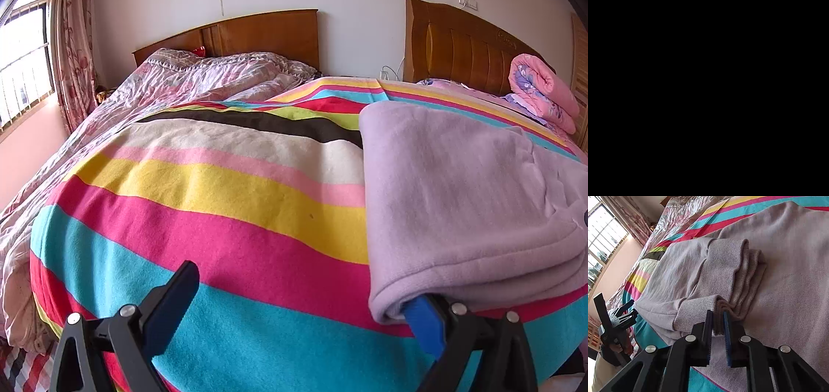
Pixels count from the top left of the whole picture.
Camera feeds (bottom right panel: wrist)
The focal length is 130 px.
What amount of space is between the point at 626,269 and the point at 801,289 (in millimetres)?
2357

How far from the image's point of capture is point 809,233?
4.63 inches

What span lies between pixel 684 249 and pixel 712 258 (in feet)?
0.369

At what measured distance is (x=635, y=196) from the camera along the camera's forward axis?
166.6 cm

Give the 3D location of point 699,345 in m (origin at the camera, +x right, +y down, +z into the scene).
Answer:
(-0.006, 0.034, 0.080)

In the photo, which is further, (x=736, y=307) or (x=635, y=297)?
(x=635, y=297)

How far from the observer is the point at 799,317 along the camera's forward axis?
0.095 m

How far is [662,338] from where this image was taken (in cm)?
19.5

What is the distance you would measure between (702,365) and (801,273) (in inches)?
5.07

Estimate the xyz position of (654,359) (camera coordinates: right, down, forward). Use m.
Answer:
(-0.032, 0.039, 0.064)

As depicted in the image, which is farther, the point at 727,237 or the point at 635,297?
the point at 635,297

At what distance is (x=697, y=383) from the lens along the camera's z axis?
0.132 metres

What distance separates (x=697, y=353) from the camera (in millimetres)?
74

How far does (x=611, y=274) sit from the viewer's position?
5.598 feet

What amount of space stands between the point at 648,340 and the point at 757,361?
25.0cm

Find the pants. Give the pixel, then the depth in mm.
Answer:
(820, 270), 95 mm

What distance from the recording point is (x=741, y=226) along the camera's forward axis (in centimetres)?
21.0

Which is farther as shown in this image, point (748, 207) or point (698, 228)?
point (698, 228)
